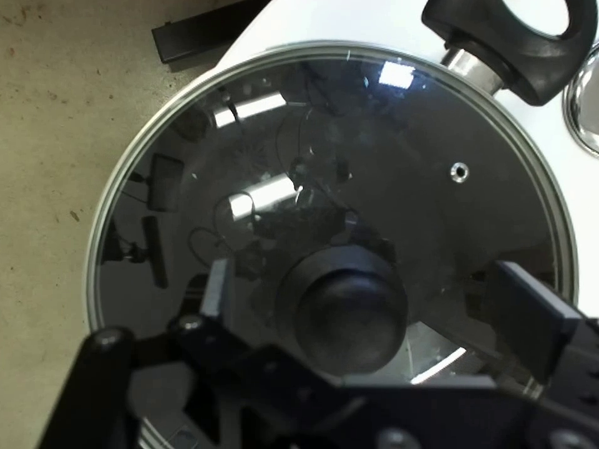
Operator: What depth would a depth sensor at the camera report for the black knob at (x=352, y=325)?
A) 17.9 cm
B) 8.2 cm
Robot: A) 17.9 cm
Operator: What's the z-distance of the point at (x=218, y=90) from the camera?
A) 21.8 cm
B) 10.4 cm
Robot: A) 21.8 cm
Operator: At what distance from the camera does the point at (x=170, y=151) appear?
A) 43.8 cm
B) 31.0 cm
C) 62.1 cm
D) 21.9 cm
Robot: D) 21.9 cm
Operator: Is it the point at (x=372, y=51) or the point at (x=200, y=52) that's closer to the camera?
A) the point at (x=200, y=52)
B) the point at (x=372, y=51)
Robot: B) the point at (x=372, y=51)
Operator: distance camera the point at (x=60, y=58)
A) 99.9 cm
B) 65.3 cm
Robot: A) 99.9 cm
